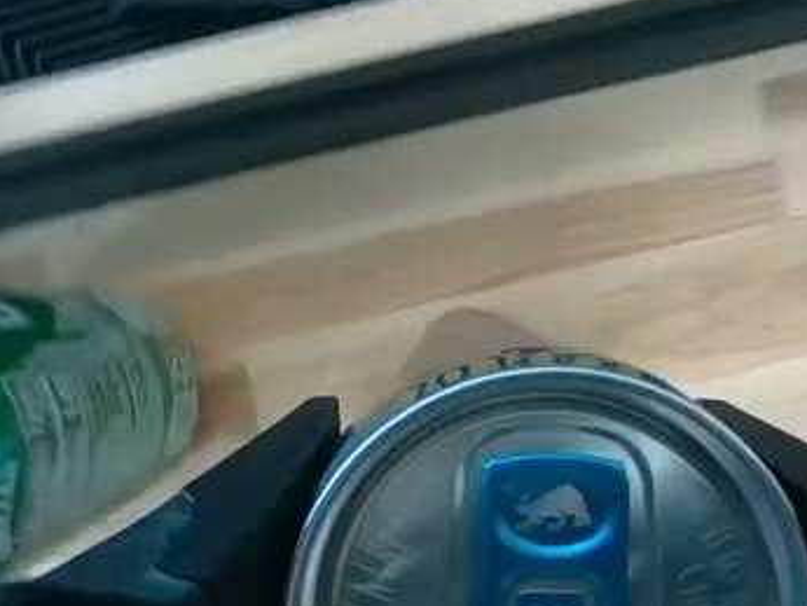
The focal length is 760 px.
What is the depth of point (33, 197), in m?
0.218
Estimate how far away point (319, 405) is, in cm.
10.5
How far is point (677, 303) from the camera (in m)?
0.235
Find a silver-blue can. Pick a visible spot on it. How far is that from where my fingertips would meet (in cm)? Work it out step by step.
Where the fingertips would meet: pixel (521, 432), depth ≈ 11.0 cm
Silver-blue can: pixel (550, 562), depth ≈ 7.1 cm
Ahead = object depth - fingertip depth = 7.1 - 11.0 = -3.9 cm
Right of the fingertips ≈ -0.1 cm
Down from the fingertips ≈ 0.6 cm
Total distance = √(ahead² + right² + down²) = √((-3.9)² + (-0.1)² + 0.6²) = 3.9 cm
